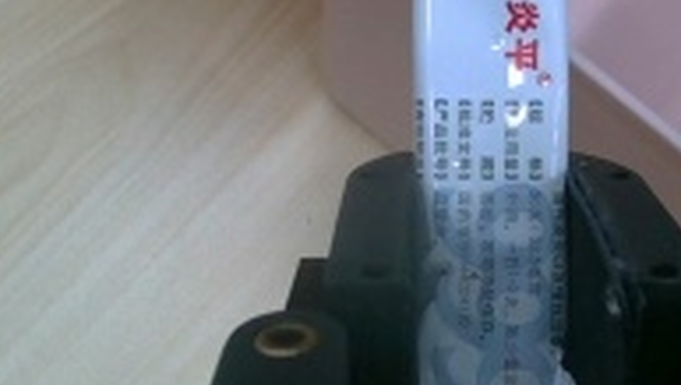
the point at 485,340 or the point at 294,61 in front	the point at 485,340
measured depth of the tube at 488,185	3.9 in
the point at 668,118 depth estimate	11.5 in
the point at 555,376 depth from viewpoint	3.8 in
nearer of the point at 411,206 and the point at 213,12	the point at 411,206
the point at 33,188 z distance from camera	10.4 in
